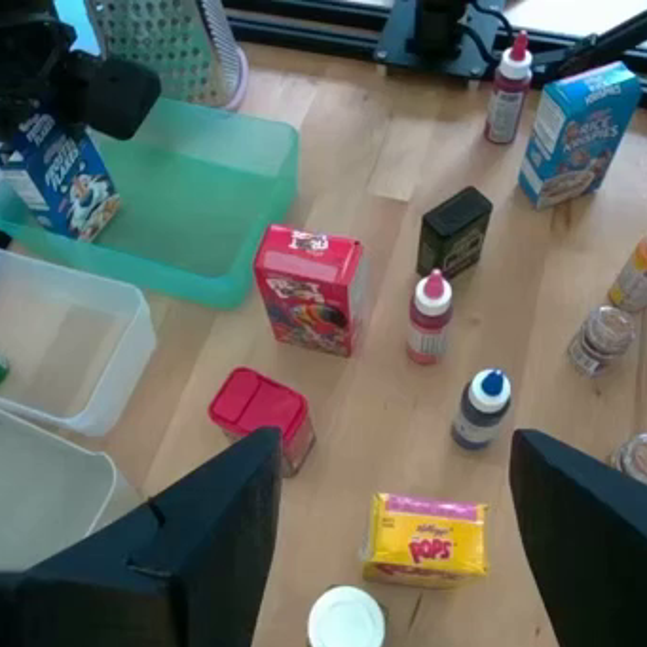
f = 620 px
**Question:** Please work out how wide the red box at pixel x=308, y=287 is. Reply in plain English.
**Answer:** The width of the red box at pixel x=308, y=287 is 3.2 inches.

**Question:** what length is the blue box at pixel x=577, y=129
Reply in plain English.
**Answer:** The true length of the blue box at pixel x=577, y=129, not its pixel size, is 5.3 inches.

**Question:** How far is the blue box at pixel x=577, y=129 from me, looking through this camera? Reply in plain English.
**Answer:** The depth of the blue box at pixel x=577, y=129 is 20.7 inches.

